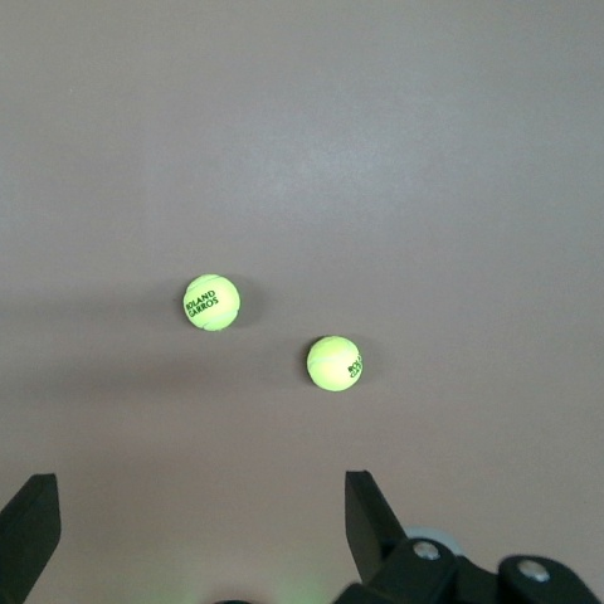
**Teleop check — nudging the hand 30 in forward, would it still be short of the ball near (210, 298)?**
Nope

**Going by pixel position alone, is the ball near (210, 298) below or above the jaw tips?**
Above

